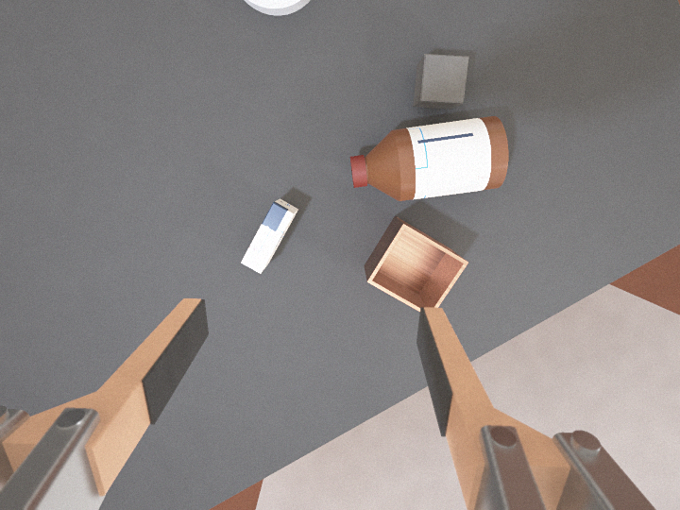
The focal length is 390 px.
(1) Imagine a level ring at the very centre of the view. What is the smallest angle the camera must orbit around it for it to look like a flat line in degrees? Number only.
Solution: 77
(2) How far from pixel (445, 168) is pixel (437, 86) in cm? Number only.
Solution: 8
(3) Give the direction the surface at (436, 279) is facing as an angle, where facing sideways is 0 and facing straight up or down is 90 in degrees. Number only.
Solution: 0
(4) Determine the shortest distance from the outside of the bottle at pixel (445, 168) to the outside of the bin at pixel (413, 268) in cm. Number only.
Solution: 2
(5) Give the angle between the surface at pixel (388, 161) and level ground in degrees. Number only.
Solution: 39
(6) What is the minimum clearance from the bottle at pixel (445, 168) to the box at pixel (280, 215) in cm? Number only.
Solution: 6
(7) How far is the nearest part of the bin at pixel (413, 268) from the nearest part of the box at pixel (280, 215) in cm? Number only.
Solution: 9
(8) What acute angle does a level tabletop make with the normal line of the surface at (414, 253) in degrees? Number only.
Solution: 90
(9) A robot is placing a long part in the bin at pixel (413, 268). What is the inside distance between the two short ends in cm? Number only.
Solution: 7
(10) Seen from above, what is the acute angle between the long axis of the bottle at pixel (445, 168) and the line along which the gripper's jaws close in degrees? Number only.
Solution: 9
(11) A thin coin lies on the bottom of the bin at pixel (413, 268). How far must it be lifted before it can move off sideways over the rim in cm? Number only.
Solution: 6
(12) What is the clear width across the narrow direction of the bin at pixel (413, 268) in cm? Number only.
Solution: 6
